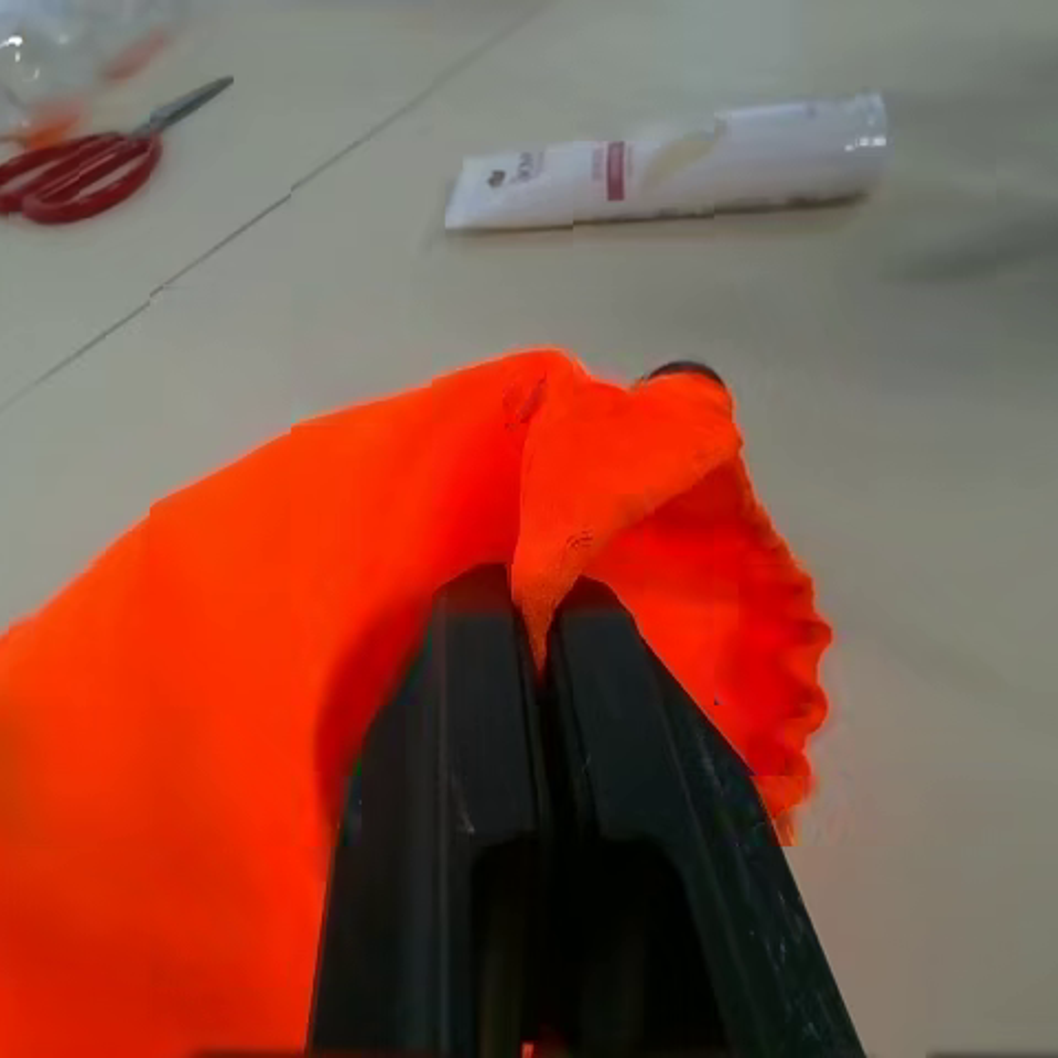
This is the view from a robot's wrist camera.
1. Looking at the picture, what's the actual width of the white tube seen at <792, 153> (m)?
0.030 m.
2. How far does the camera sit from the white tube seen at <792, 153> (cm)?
30.4 cm.
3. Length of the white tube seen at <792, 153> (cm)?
15.9 cm.
